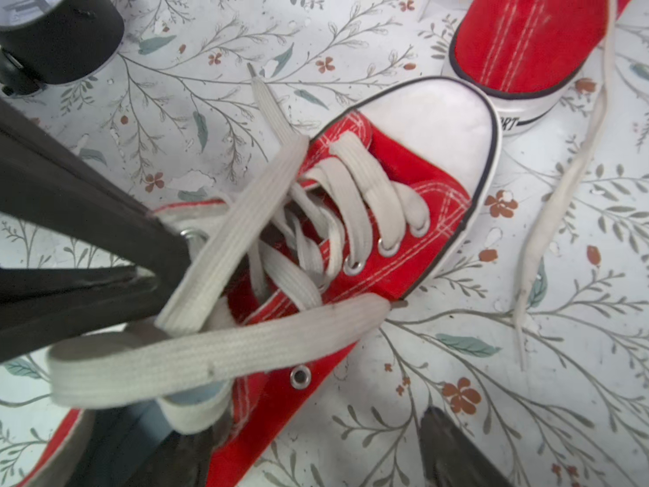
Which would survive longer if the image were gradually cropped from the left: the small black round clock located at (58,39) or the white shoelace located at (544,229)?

the white shoelace

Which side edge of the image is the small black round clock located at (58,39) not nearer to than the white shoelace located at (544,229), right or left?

right

